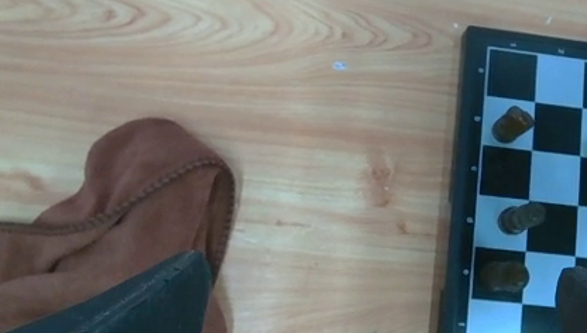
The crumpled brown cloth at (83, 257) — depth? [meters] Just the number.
0.344
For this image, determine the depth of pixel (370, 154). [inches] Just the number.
15.2
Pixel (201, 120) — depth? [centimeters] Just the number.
39.4
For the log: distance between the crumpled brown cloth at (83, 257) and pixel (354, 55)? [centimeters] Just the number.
20.1
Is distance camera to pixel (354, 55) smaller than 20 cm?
No
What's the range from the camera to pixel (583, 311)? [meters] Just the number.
0.120
